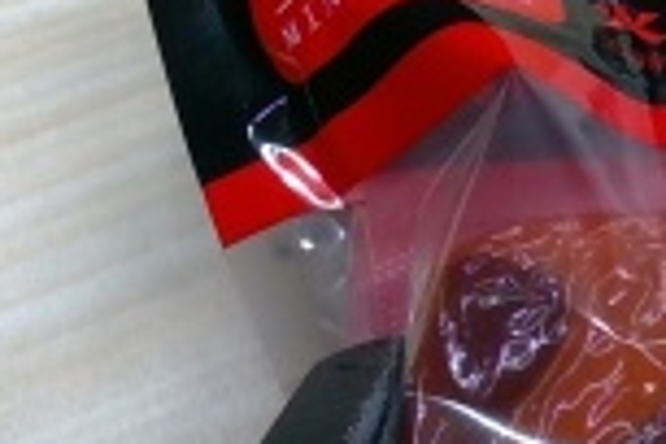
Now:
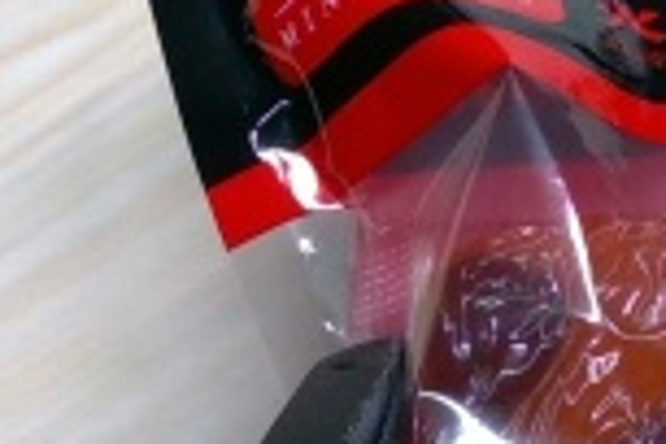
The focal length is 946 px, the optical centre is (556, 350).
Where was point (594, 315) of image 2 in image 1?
moved
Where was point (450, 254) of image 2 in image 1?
moved
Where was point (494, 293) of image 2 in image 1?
moved
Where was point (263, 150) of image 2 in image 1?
moved
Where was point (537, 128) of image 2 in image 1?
moved
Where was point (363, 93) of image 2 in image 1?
moved
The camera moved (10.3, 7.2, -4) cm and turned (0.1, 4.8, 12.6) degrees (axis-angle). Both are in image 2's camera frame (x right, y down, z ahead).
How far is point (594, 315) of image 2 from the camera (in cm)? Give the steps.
Same point in image 1: it moved, so can't triangulate
Estimated depth ≈ 8.5 cm
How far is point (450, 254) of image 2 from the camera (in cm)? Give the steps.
Same point in image 1: it moved, so can't triangulate
Estimated depth ≈ 9.0 cm
